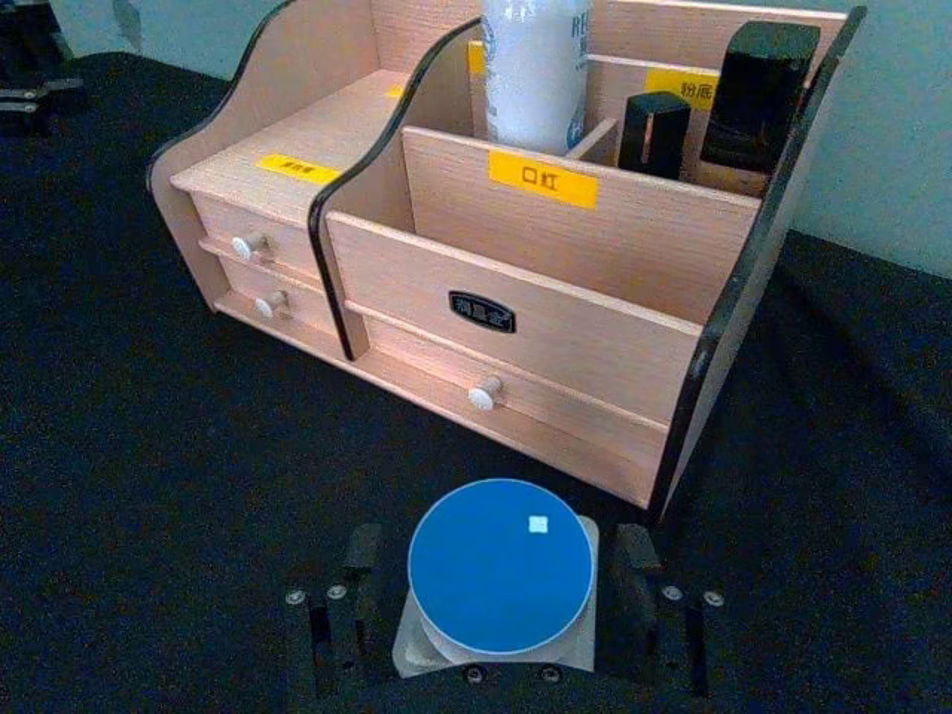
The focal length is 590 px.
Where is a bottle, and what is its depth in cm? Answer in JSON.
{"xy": [537, 37], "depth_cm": 22.6}
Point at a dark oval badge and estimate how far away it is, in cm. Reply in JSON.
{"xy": [473, 308], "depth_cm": 23.1}
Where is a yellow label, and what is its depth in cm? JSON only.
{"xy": [527, 174], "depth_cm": 24.7}
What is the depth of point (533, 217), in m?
0.259
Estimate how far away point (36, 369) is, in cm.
32.8
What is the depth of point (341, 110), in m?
0.347
